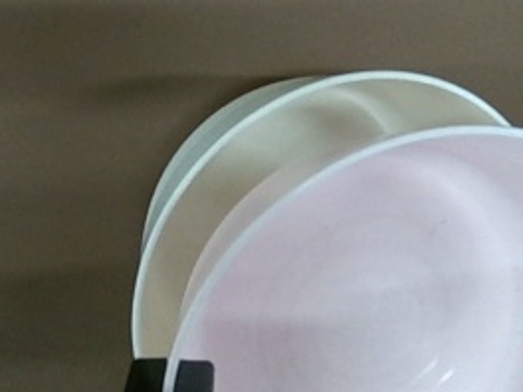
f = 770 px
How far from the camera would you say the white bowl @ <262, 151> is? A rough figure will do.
I'd say 220 mm.

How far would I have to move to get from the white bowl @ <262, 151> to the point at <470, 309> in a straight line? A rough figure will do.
70 mm or so.

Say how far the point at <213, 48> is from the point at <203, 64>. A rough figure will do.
Best guess: 5 mm.

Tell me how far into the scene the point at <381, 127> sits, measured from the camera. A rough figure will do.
About 230 mm.

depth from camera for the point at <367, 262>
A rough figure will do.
That's 208 mm.

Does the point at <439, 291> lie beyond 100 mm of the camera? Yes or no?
Yes.

